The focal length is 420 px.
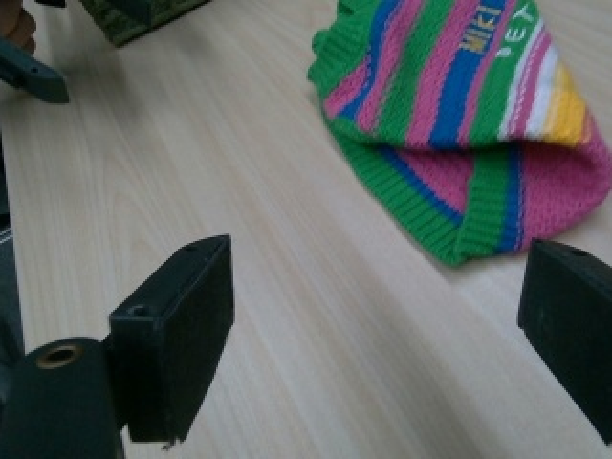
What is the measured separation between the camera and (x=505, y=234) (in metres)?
0.166

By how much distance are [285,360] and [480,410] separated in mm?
78

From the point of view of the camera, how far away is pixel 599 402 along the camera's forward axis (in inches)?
2.68

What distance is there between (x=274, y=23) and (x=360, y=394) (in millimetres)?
271

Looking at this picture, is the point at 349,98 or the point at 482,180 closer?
the point at 482,180

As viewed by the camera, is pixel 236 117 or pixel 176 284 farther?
pixel 236 117

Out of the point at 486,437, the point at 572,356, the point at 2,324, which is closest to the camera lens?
the point at 572,356

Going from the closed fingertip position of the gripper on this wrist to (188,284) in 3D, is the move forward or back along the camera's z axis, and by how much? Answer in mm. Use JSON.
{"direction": "back", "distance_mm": 35}

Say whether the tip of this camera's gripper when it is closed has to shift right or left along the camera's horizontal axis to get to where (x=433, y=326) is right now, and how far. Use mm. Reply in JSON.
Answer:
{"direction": "right", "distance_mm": 35}

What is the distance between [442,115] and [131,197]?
0.184 m

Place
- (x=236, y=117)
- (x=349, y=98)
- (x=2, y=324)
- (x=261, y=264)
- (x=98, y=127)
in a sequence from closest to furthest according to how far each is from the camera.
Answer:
(x=261, y=264) → (x=349, y=98) → (x=236, y=117) → (x=98, y=127) → (x=2, y=324)

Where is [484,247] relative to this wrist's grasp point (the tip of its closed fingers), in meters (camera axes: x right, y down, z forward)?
(0.057, -0.001, 0.055)

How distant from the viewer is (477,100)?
7.50 inches

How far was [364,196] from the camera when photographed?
207 millimetres

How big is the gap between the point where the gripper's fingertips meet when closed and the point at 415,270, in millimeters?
75

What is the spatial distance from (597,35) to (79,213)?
319 millimetres

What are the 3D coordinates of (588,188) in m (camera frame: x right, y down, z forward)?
(0.116, -0.017, 0.162)

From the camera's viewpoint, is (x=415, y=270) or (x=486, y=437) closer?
(x=486, y=437)

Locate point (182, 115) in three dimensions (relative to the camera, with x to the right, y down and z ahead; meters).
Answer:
(-0.082, -0.077, 0.285)

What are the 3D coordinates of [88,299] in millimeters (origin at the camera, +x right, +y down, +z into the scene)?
(-112, 36, 223)

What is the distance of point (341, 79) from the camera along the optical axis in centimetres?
22.6

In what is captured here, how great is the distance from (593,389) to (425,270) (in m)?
0.108

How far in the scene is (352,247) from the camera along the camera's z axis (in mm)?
194

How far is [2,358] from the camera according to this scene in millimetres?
331

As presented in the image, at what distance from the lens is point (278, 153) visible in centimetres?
24.0

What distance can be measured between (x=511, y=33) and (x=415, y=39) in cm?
5.1

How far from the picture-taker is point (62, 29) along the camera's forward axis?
40.9 cm
